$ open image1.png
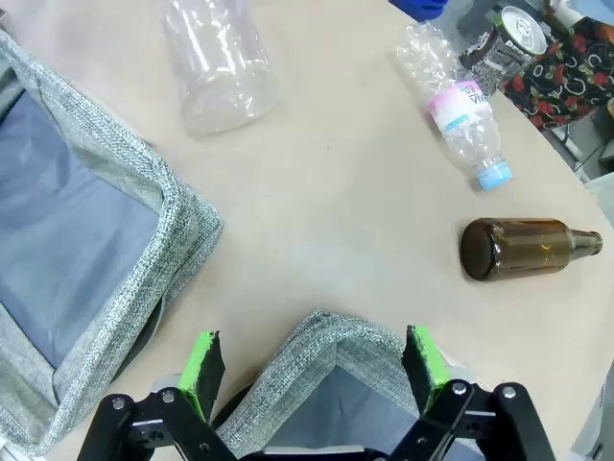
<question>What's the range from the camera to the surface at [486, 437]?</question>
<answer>~3 inches</answer>
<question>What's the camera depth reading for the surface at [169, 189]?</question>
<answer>~6 inches</answer>
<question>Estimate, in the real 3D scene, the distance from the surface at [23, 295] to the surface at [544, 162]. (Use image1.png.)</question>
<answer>~21 inches</answer>
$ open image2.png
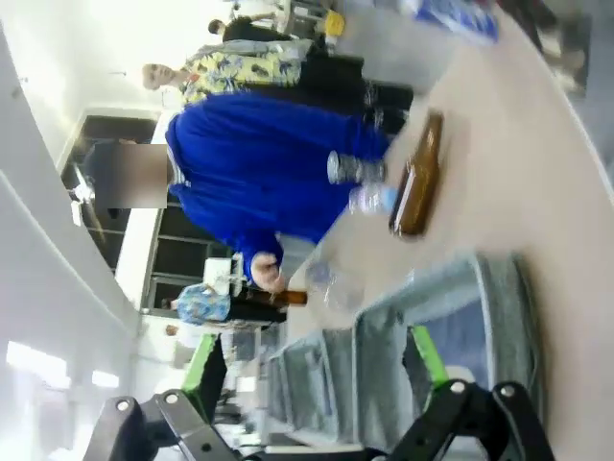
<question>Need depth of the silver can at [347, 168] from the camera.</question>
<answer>~25 inches</answer>
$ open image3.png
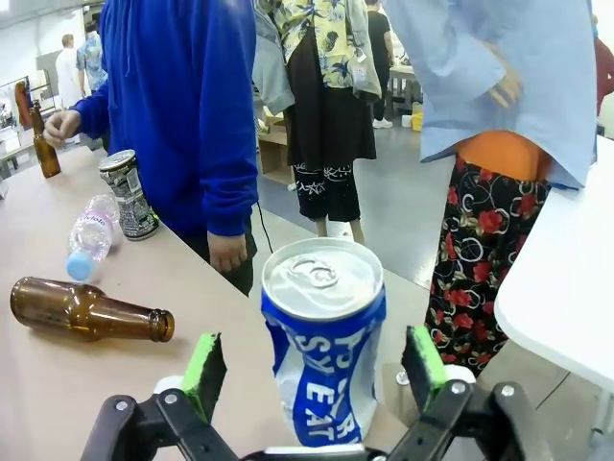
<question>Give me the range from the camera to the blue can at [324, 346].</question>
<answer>~6 inches</answer>
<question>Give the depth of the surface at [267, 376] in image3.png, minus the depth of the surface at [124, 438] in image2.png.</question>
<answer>7 inches</answer>
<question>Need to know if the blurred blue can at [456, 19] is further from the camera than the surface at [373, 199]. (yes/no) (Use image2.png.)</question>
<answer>No</answer>
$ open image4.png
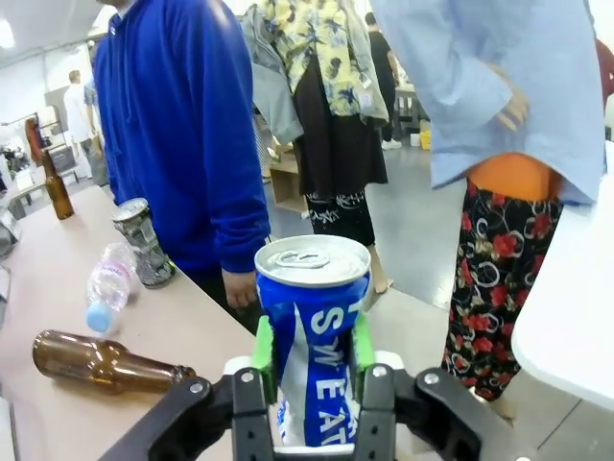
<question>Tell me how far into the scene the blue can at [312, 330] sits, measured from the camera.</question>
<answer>~5 inches</answer>
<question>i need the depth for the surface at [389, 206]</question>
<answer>~106 inches</answer>
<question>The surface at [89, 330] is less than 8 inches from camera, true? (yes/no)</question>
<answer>No</answer>
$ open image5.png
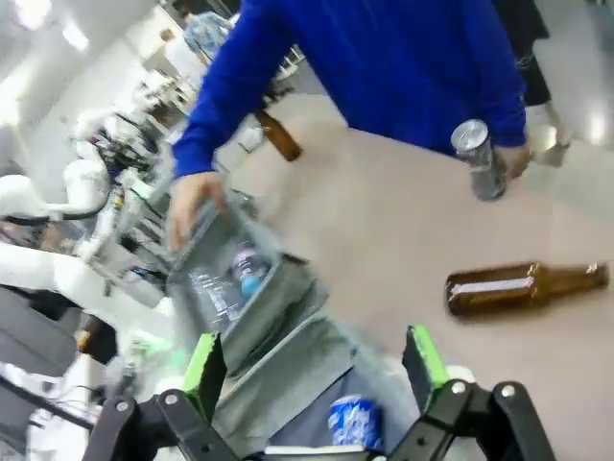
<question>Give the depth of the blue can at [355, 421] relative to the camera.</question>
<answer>~13 inches</answer>
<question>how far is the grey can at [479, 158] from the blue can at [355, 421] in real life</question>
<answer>~14 inches</answer>
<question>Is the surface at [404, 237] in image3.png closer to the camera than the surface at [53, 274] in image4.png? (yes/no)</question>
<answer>No</answer>
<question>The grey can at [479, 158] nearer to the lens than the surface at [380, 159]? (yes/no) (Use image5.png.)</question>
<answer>Yes</answer>
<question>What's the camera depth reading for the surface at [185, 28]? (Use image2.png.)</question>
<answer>~146 inches</answer>
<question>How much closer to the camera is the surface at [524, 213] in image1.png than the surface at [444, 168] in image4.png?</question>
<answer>12 inches</answer>
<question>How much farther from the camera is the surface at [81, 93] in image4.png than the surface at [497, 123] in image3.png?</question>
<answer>124 inches</answer>
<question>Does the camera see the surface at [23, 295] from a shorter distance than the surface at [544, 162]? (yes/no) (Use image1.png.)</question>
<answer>Yes</answer>
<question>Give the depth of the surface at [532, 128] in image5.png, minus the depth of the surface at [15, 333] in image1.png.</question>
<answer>54 inches</answer>
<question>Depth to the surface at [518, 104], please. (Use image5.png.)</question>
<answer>~21 inches</answer>
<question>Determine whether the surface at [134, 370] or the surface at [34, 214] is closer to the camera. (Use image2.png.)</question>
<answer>The surface at [34, 214]</answer>
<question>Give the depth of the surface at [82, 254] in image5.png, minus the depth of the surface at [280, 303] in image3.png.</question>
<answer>83 inches</answer>
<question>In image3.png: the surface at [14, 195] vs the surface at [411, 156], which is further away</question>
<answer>The surface at [411, 156]</answer>
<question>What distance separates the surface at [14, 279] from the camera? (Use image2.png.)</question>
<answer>~72 inches</answer>
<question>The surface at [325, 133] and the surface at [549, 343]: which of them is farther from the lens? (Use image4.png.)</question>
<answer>The surface at [325, 133]</answer>
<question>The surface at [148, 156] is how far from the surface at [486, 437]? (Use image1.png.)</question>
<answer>~7 inches</answer>
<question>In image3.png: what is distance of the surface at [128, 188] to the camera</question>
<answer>~15 inches</answer>
